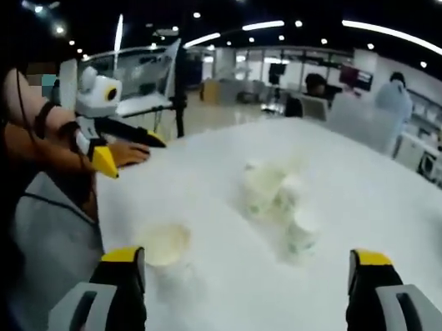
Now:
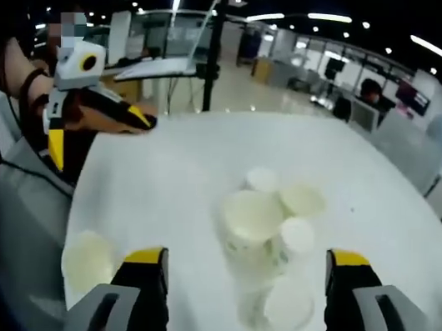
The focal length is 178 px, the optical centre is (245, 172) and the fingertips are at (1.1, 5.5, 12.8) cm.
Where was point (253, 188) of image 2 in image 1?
[254, 168]
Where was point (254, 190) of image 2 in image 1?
[256, 169]
